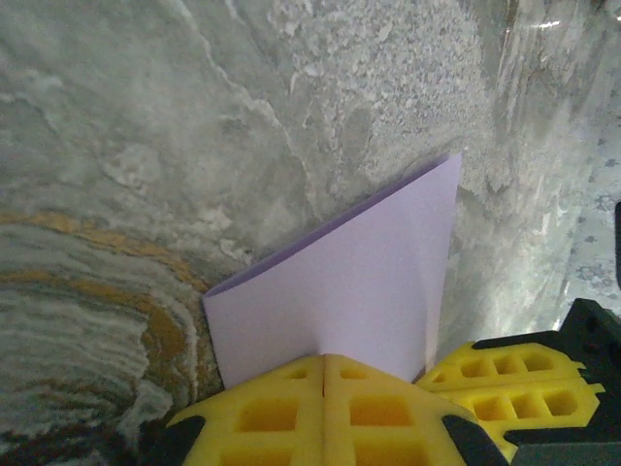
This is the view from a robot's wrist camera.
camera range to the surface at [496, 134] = 16.0 cm
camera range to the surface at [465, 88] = 12.4 cm
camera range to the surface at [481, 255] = 18.6 cm
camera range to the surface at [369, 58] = 8.2 cm
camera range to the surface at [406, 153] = 10.5 cm
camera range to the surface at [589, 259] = 57.9 cm
